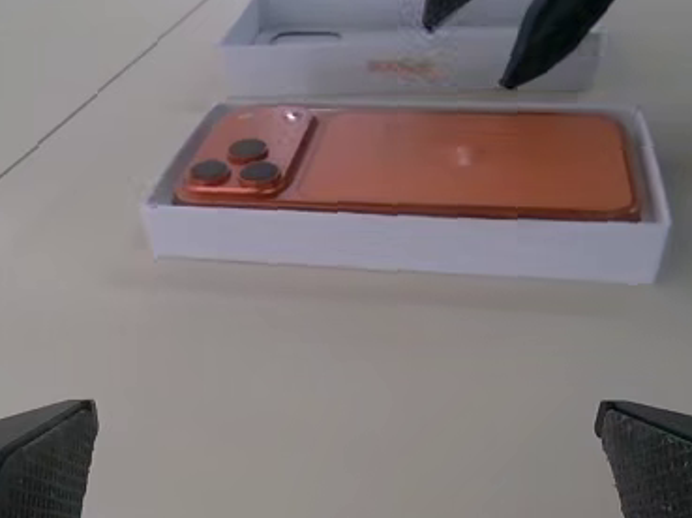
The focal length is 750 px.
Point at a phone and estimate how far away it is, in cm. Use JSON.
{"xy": [400, 160], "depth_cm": 26.6}
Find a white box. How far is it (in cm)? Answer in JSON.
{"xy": [349, 47], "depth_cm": 35.4}
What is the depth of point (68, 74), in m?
0.43
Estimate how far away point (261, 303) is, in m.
0.24
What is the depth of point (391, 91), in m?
0.36
